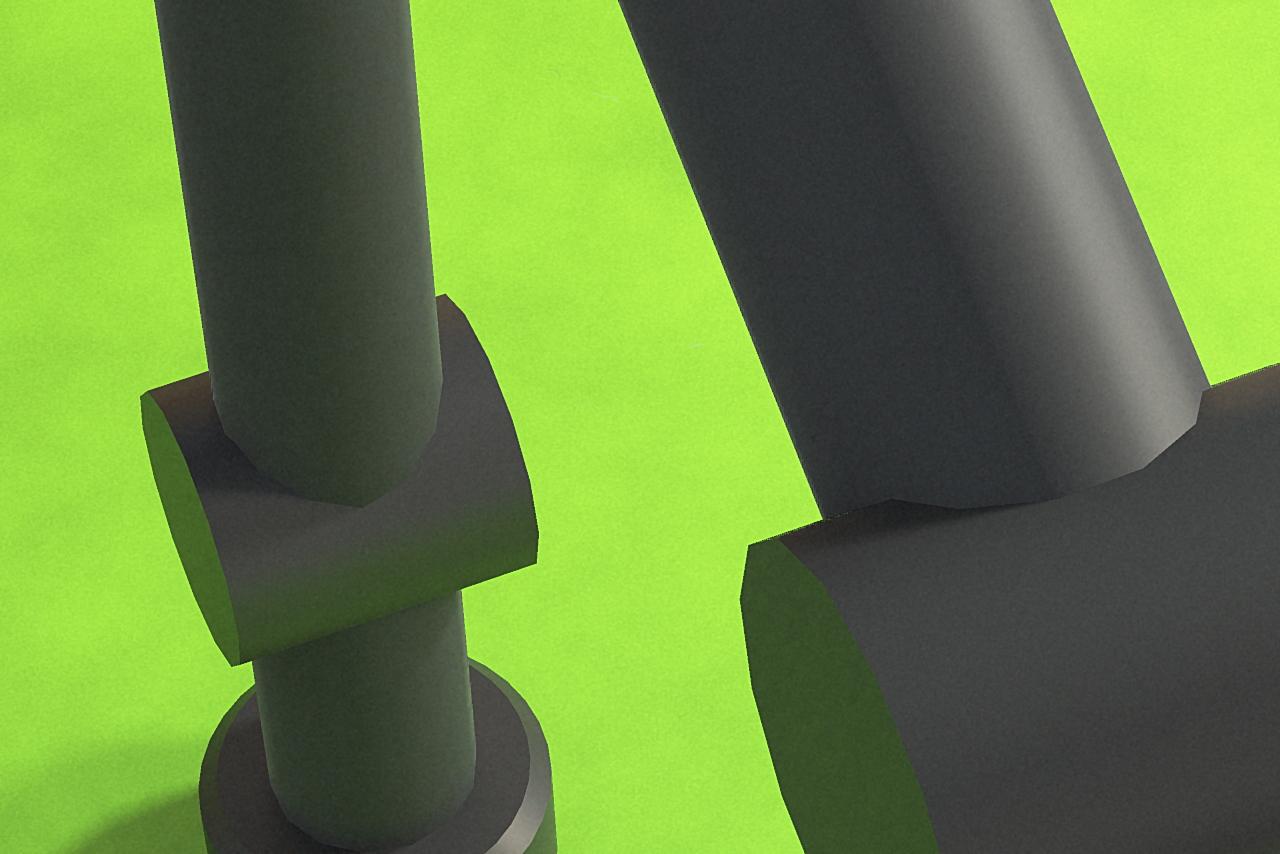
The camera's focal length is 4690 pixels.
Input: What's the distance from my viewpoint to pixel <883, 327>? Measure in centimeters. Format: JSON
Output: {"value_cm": 45.2}
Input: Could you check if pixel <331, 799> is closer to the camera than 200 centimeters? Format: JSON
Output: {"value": true}
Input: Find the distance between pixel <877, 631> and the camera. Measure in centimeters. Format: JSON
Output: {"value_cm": 43.6}
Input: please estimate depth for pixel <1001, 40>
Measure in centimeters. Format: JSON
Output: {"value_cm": 46.0}
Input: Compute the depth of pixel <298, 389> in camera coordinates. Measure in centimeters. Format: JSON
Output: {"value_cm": 80.4}
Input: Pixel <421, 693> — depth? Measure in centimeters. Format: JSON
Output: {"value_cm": 87.9}
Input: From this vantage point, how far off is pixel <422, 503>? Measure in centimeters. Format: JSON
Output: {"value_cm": 83.3}
